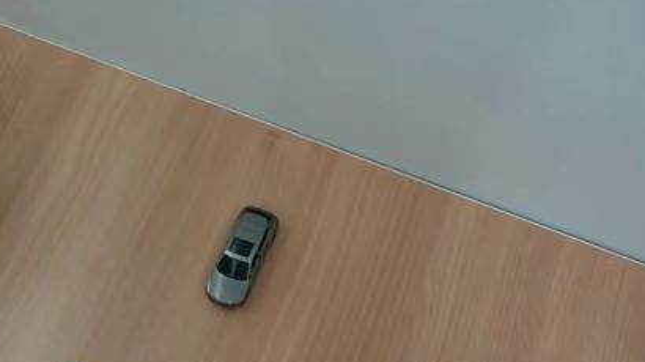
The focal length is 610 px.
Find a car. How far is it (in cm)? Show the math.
Position in the image: (255, 229)
Edge pixels: (220, 304), (264, 211)
Size in the image = √((264 − 220)² + (304 − 211)²) = 103 px
True size ≈ 6.3 cm
Distance = focal length × true size ÷ size in the image = 610 × 6.3 ÷ 103 = 37.3 cm
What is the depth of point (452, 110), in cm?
33.1
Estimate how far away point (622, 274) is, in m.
0.409
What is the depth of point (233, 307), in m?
0.381
